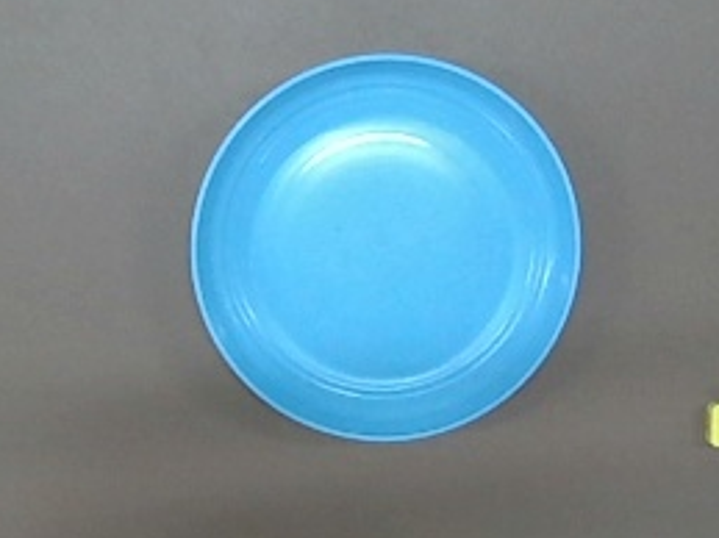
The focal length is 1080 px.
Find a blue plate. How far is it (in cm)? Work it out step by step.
Position in the image: (387, 226)
Endpoints: (192, 248), (578, 248)
Size in pixels = 578 − 192 = 386 px
Physical size ≈ 19.6 cm
Depth = focal length × physical size / size in pixels = 1080 × 19.6 / 386 = 54.8 cm
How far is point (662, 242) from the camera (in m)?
0.569
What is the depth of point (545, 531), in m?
0.592
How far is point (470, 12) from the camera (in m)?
0.552
